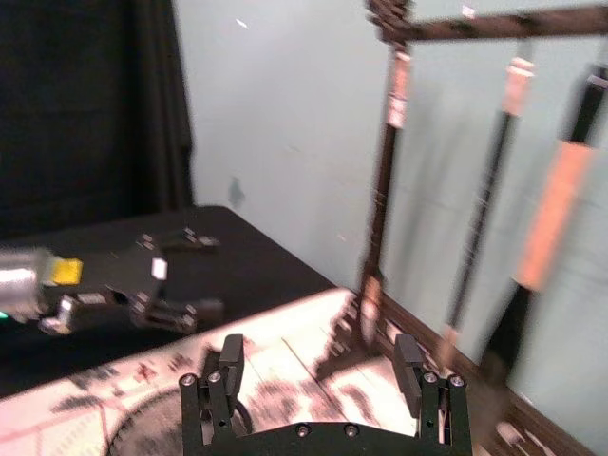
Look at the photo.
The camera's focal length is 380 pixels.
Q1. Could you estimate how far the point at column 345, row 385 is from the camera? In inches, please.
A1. About 16.3 inches.

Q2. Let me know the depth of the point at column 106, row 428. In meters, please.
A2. About 0.360 meters.

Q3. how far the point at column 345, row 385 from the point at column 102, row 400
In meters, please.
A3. About 0.259 meters.

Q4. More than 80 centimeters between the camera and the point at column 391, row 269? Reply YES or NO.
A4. NO.

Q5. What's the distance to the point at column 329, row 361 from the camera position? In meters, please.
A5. About 0.442 meters.

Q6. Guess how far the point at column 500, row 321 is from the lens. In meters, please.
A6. About 0.258 meters.

